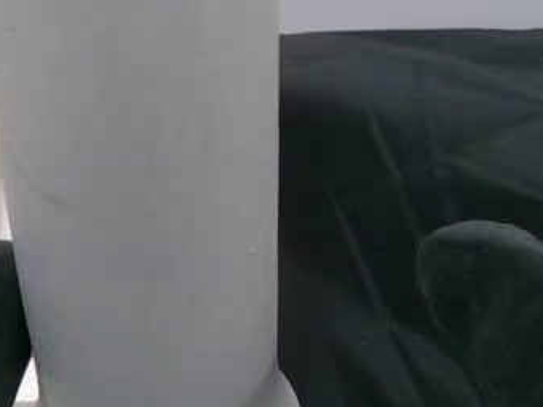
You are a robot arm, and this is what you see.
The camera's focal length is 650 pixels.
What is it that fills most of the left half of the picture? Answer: It is a smooth, pale grey upright surface, but exactly what it belongs to is unclear.
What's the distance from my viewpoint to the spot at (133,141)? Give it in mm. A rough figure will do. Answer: 69 mm
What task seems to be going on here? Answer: Unclear from this close view
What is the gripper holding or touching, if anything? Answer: Can't tell; no clear grip is visible
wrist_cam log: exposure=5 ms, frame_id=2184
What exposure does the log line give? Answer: 5 ms
